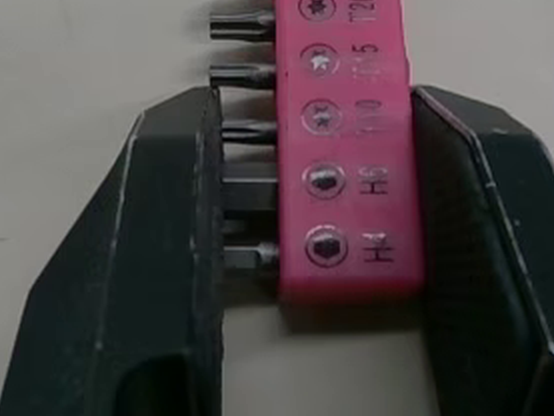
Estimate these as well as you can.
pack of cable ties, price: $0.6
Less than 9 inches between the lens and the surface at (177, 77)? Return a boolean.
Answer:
True
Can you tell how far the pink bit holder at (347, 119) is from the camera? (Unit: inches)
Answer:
3.6
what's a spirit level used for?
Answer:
it's used to check whether a surface is perfectly horizontal or vertical.
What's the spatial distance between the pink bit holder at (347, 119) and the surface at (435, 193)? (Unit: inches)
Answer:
0.6
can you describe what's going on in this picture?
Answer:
a pink holder with several metal driver bits sticking out of its left side sits between two dark gripper fingers. the holder has labels and little symbols for the bits, and the surface behind it is plain and pale.
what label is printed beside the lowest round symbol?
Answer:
it says h4.
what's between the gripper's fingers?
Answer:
a pink bit holder with metal bits
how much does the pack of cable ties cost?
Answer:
it costs $0.6.
